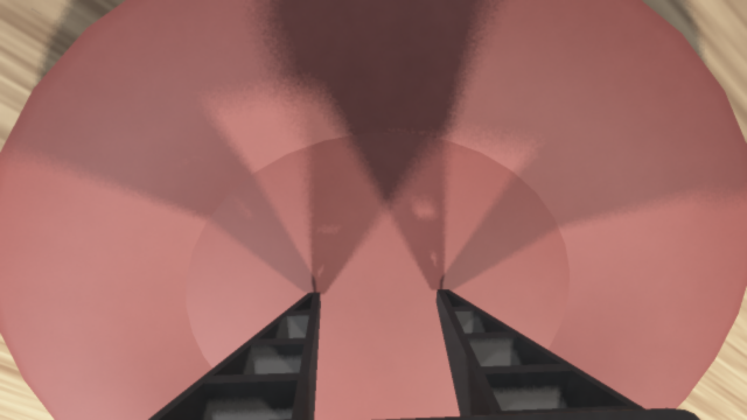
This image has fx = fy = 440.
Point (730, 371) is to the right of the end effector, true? Yes
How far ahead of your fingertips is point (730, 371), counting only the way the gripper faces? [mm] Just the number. 7
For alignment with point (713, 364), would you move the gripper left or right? right
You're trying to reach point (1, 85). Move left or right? left
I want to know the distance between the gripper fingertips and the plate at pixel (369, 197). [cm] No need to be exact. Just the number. 4
